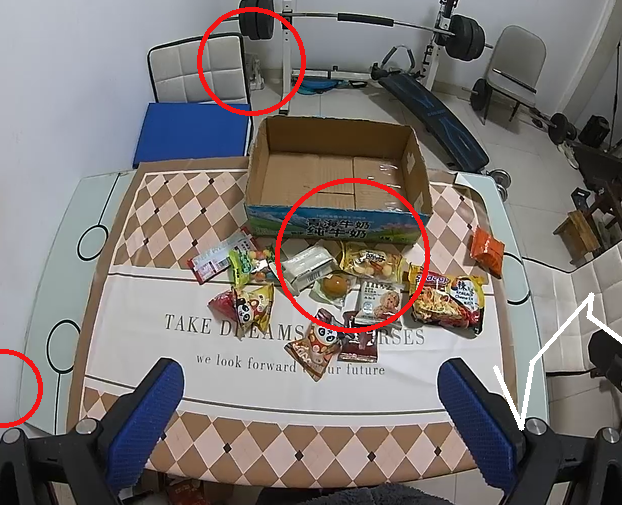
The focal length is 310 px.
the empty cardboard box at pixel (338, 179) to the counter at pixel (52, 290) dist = 731 millimeters
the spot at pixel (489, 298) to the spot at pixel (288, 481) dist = 513 millimeters
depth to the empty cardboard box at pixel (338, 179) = 687 millimeters
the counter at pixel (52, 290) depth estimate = 546 millimeters
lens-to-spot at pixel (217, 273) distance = 573 millimeters
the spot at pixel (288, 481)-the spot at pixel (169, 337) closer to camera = The spot at pixel (288, 481)
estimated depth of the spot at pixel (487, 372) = 486 millimeters
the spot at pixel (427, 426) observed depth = 443 millimeters
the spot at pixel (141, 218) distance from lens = 638 millimeters
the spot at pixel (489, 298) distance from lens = 561 millimeters
